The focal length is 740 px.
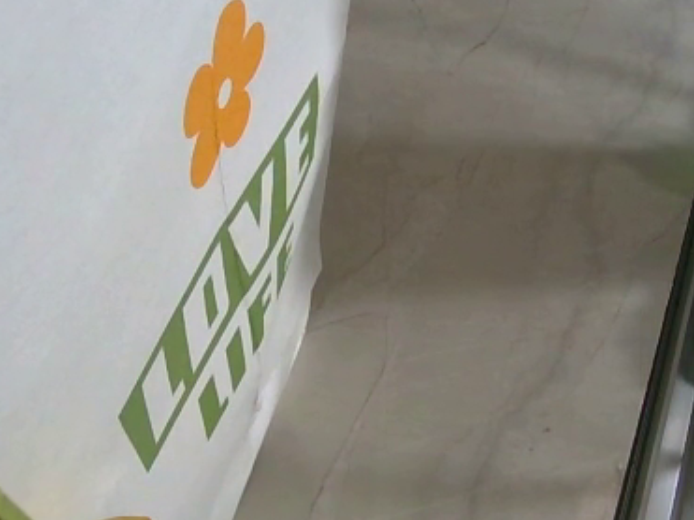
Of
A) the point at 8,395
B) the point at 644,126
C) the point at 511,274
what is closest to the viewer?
the point at 8,395

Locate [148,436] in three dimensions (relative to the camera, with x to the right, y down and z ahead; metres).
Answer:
(-0.030, 0.027, 0.113)

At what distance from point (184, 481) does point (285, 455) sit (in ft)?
0.336

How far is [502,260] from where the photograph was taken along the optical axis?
0.285m

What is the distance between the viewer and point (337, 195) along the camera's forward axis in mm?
294

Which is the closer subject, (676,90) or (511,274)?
(511,274)

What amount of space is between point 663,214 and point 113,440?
26.9 cm

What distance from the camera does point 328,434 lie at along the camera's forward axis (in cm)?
24.4

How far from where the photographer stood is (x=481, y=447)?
0.245 m

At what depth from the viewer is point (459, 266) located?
0.282 metres

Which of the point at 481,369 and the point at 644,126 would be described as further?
the point at 644,126

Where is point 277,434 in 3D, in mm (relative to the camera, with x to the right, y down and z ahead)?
(-22, 57, 242)

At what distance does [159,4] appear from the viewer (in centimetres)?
8.0

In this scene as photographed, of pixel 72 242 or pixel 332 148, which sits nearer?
pixel 72 242

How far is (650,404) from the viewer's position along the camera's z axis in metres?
0.260

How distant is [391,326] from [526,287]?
0.057 metres

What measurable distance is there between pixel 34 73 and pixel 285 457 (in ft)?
0.630

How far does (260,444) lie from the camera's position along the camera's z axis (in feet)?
0.777

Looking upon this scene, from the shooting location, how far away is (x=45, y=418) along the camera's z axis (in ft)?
0.263

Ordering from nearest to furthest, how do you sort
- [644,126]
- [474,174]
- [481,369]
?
[481,369] → [474,174] → [644,126]

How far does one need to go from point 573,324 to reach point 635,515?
0.237 ft

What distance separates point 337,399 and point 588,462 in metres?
0.089

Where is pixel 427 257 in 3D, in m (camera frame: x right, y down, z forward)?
(0.032, -0.001, 0.283)
